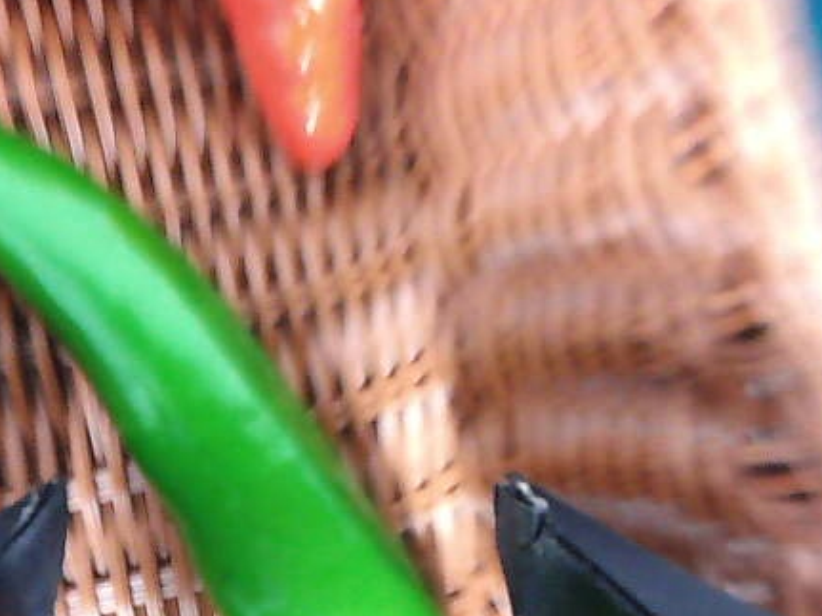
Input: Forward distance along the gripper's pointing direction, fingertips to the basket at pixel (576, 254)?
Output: 0.022 metres
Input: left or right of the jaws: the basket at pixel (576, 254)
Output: right
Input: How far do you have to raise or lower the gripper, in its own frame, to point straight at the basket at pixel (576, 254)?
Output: up 0.036 metres
